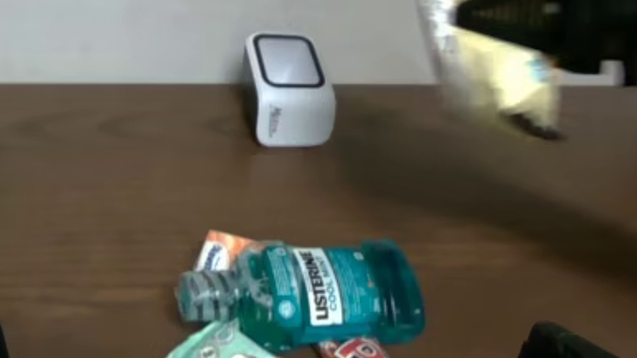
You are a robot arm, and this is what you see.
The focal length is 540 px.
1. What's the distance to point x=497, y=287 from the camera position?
19.0 inches
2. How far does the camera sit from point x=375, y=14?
27.5 inches
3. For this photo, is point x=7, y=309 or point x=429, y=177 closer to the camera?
Point x=7, y=309
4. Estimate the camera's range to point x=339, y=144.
24.4 inches
